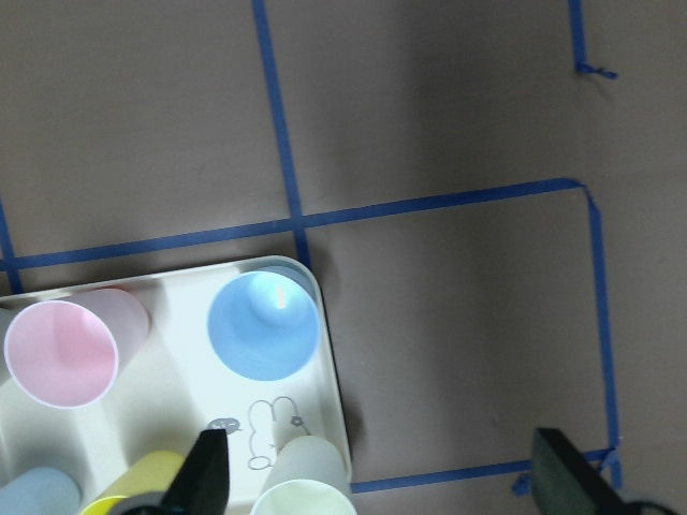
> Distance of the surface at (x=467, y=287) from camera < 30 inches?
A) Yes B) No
A
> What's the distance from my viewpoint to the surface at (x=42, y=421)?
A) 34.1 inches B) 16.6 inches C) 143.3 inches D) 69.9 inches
B
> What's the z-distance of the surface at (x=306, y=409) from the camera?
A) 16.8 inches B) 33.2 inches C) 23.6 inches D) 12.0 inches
A
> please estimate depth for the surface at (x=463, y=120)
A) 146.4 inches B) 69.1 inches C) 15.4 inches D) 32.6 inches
C
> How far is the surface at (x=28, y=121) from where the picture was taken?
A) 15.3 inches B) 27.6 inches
A
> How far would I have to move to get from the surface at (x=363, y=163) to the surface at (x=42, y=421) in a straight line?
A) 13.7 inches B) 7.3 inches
A
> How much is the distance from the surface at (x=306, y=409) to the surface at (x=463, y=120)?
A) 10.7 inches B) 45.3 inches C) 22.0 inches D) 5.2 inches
A
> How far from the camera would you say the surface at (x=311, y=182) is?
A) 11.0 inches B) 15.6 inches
B
